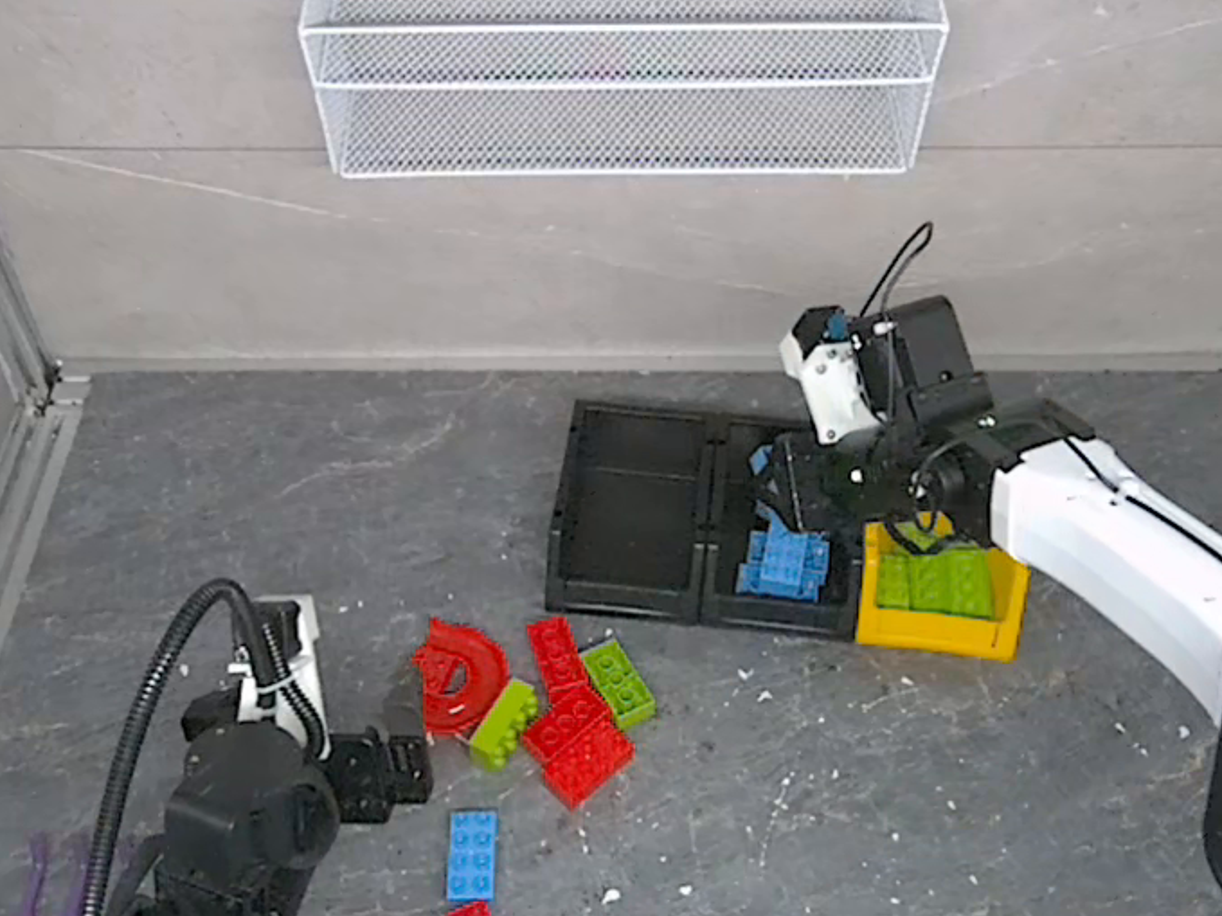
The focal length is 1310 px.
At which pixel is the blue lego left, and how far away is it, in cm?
(476, 839), 91.6 cm
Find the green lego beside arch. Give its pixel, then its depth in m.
(512, 713), 0.970 m
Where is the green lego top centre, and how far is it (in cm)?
(630, 700), 99.0 cm
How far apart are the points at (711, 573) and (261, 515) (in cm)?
39.5
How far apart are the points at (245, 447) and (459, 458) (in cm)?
19.2
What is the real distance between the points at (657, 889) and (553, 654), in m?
0.20
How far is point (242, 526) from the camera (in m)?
1.12
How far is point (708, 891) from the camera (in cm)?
91.3
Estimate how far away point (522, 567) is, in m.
1.09
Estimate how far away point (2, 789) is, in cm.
96.8
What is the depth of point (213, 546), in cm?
111.0
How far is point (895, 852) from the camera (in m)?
0.93
